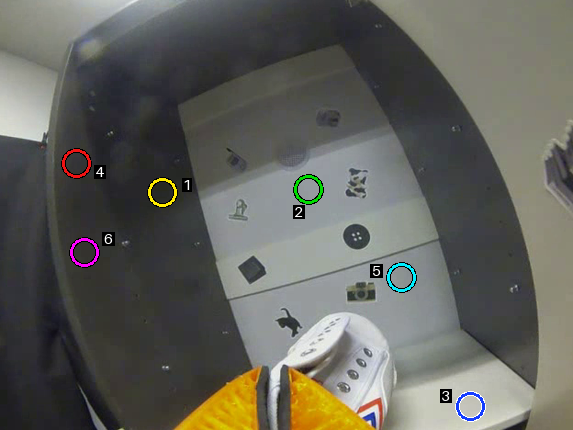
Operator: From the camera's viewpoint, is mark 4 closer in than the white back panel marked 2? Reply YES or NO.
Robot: YES
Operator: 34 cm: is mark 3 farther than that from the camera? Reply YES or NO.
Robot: NO
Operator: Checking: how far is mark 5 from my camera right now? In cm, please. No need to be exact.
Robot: 40 cm
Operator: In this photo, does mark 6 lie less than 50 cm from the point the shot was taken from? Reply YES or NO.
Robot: YES
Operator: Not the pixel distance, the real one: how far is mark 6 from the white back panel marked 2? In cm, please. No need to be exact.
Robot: 33 cm
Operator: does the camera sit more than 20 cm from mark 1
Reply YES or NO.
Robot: YES
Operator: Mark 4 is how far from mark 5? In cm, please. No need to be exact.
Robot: 44 cm
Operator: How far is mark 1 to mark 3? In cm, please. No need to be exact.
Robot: 48 cm
